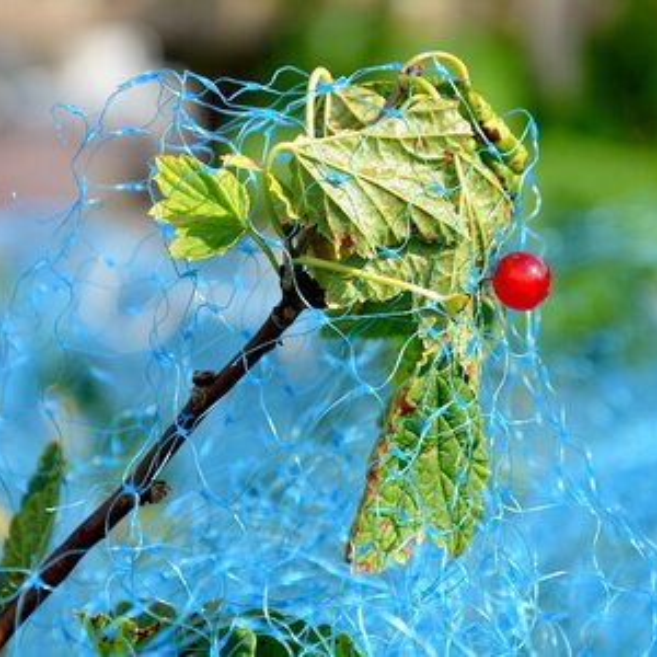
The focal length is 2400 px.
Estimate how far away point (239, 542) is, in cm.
41.3
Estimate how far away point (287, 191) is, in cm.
36.2
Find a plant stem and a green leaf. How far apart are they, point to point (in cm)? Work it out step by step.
Plant stem: at (371, 277), depth ≈ 35.7 cm
Green leaf: at (423, 469), depth ≈ 36.9 cm
Difference across the image ≈ 3.0 cm
Depth difference = 36.9 − 35.7 = 1.2 cm
Distance = √(difference across the image² + depth difference²) = √(3.0² + 1.2²) = 3.2 cm
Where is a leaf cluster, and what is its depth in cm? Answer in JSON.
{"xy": [384, 263], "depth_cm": 36.2}
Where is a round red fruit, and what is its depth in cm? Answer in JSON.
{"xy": [522, 281], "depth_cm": 37.1}
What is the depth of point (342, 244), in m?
0.355
